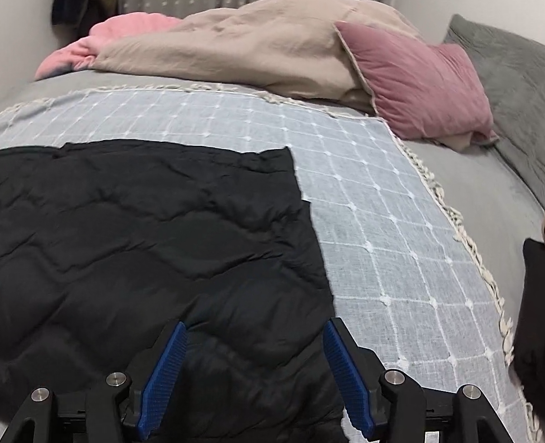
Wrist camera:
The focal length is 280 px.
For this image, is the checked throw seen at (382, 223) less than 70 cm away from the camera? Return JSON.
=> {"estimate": true}
